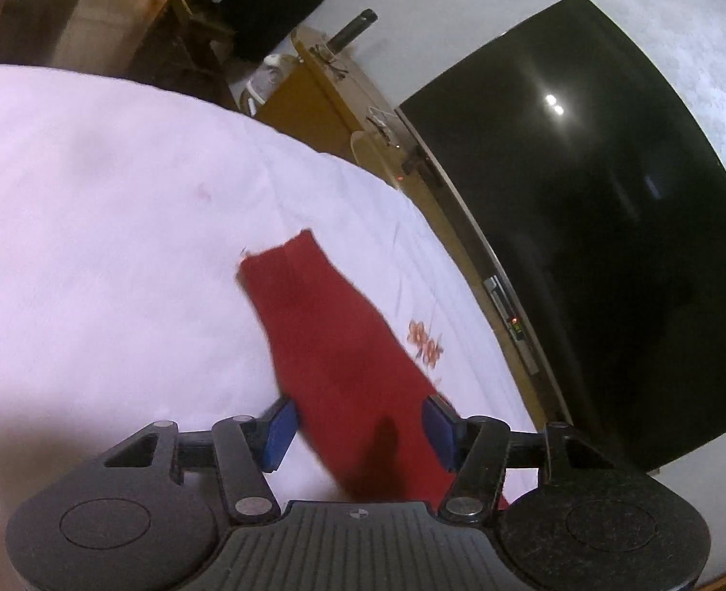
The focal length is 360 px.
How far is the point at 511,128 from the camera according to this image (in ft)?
2.328

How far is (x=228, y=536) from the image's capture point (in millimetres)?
49

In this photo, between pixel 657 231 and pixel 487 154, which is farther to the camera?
pixel 487 154

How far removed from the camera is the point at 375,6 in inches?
43.42

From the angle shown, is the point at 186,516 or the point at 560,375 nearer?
the point at 186,516

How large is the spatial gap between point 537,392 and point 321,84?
928 millimetres

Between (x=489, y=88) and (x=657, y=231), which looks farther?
(x=489, y=88)

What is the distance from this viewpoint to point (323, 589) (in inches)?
1.51

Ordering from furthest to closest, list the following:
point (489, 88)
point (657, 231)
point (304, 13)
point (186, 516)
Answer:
1. point (304, 13)
2. point (489, 88)
3. point (657, 231)
4. point (186, 516)

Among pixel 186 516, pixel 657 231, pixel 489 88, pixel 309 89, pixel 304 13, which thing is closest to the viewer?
pixel 186 516

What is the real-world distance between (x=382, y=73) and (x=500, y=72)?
59.2 centimetres

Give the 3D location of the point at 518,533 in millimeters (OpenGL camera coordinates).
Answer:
(28, -41, -48)

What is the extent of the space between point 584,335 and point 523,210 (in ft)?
1.020

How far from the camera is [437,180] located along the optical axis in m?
0.847

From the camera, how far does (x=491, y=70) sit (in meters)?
0.702

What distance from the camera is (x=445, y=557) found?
45 millimetres

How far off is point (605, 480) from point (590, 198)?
2.545ft

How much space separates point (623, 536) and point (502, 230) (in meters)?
0.795

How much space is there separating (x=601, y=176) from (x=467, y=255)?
0.376 meters

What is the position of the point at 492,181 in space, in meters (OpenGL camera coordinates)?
(0.297, 0.262, -0.756)

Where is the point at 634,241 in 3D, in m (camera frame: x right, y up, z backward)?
(0.584, 0.125, -0.605)

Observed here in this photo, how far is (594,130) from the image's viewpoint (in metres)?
0.609

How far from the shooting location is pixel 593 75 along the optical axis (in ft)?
1.888
